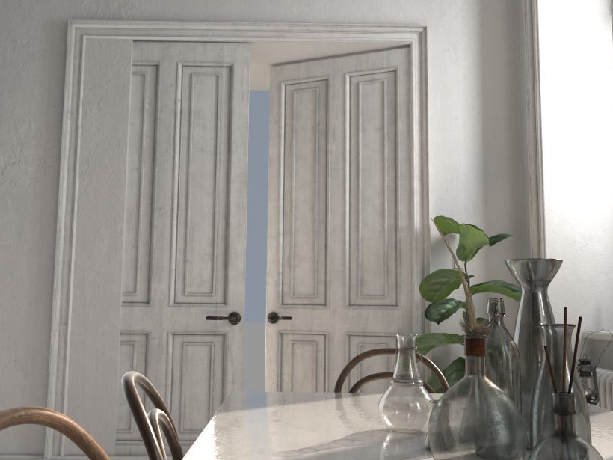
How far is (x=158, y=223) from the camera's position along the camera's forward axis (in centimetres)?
428

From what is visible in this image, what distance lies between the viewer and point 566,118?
402 centimetres

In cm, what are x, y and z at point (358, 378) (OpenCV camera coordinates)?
(34, 97, 434)

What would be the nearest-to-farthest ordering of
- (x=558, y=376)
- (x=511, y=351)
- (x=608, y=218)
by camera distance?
(x=558, y=376) < (x=511, y=351) < (x=608, y=218)

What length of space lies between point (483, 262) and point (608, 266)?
735 mm

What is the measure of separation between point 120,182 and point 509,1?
2865mm

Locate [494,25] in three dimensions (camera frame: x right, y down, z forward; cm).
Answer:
(126, -138, 446)

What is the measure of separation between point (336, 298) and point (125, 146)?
5.62 ft

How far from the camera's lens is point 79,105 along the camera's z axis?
4.33m

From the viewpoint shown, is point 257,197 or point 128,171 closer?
point 128,171

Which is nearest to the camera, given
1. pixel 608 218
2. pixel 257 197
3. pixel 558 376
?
pixel 558 376

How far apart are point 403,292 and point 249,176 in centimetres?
4116

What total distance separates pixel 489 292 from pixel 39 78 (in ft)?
10.4

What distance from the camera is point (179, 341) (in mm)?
4219

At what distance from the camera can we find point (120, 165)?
4.30m

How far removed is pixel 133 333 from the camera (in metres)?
4.21

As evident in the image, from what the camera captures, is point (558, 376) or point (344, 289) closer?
point (558, 376)

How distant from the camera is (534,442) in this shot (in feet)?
3.74

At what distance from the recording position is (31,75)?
436cm

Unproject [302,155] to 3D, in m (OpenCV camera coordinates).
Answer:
(-0.03, -0.53, 4.68)

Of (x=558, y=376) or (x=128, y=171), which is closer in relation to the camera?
(x=558, y=376)

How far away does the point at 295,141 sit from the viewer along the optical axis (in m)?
4.71

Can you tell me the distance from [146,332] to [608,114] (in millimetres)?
3154
